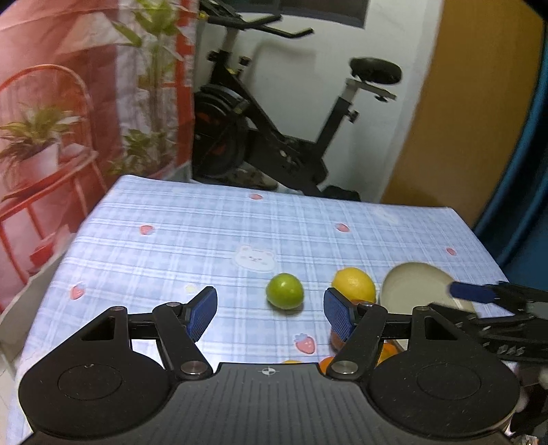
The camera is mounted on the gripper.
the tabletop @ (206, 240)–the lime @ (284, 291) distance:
16.3 cm.
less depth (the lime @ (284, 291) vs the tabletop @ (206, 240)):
The lime.
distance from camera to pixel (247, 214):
46.0 cm.
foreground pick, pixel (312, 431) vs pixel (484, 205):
Pixel (312, 431).
